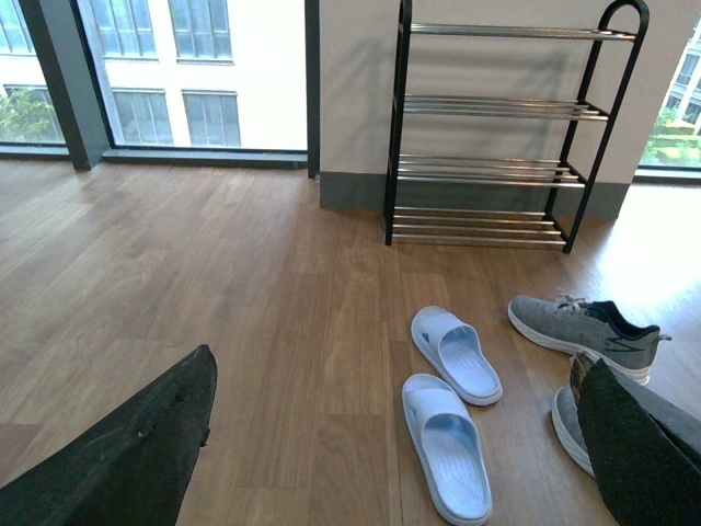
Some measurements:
The camera sees the spot at (309, 385) at a depth of 29in.
The spot at (119, 361) lies at roughly 31in from the camera.
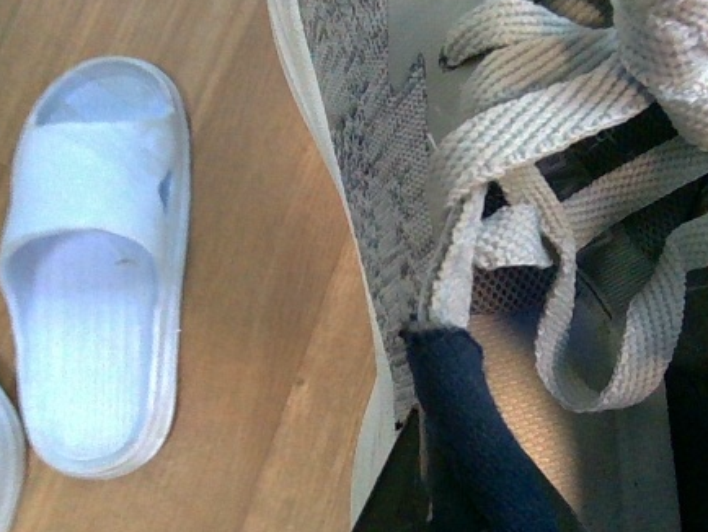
The camera sees the spot at (261, 394) at a depth of 15in.
The spot at (475, 119) lies at roughly 3in from the camera.
